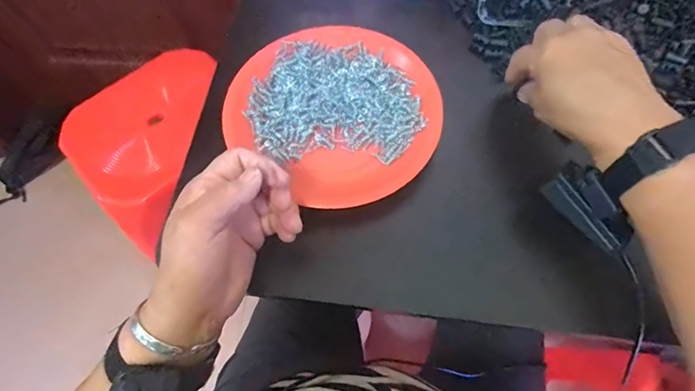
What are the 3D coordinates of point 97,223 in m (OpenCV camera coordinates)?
(-0.760, 0.086, 1.278)

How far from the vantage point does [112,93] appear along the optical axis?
758 mm

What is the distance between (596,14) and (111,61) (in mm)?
1246

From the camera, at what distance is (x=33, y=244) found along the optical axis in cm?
122.5

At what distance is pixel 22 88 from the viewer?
1123 mm

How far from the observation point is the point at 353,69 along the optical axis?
0.414 metres

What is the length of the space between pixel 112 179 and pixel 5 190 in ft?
2.300

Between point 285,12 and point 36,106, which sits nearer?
point 285,12

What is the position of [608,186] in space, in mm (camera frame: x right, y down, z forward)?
(183, -7, 294)

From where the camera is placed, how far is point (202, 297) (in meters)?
0.262

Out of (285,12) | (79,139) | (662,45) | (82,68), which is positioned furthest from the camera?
(82,68)

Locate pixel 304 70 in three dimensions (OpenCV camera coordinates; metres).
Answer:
(-0.042, -0.123, 0.412)

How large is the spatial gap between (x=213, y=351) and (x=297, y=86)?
0.245 meters

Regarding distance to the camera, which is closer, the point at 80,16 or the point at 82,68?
the point at 80,16

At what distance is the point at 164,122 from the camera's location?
769 millimetres

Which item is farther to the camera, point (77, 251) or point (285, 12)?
point (77, 251)

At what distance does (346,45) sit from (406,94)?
8.6 centimetres

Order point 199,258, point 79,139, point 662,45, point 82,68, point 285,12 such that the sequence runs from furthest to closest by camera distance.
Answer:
point 82,68
point 79,139
point 285,12
point 662,45
point 199,258

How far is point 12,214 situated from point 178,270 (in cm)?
129.7

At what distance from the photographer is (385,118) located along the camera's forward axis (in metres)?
0.393

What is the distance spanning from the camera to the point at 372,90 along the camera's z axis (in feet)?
1.330

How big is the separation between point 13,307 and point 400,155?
4.398ft

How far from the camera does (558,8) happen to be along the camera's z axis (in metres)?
0.426
